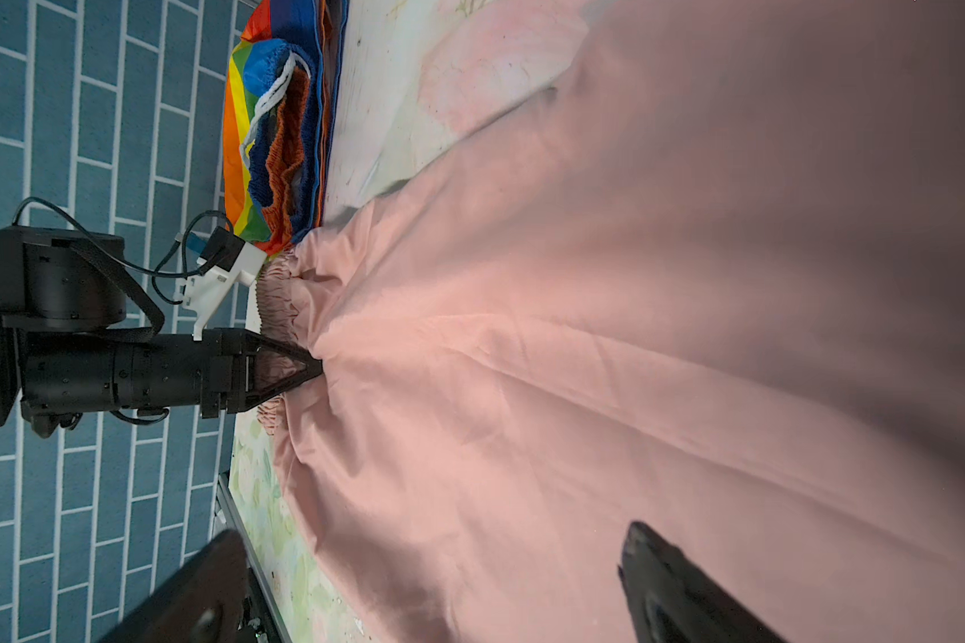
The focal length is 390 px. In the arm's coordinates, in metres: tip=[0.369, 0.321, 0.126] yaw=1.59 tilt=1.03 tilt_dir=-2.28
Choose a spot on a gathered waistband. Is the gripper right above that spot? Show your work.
Gathered waistband: pixel (279, 298)
Where the gripper would land: (621, 475)
Offset right in the picture ≈ -0.257 m
Offset up in the picture ≈ 0.103 m
Picture right, in the arm's axes = (cos(yaw), sin(yaw)) = (cos(1.59), sin(1.59)) = (-0.019, 1.000)
Picture up, in the arm's axes = (-sin(yaw), cos(yaw)) = (-1.000, -0.019)
Move = offset right × picture right + offset up × picture up = -0.257 × (-0.019, 1.000) + 0.103 × (-1.000, -0.019) = (-0.098, -0.259) m
New position = tip + move = (0.369, 0.321) + (-0.098, -0.259) = (0.271, 0.062) m
Distance to move = √((-0.098)² + (-0.259)²) = 0.277 m
Lined up (within 0.02 m)? 0.277 ≥ 0.02, so no
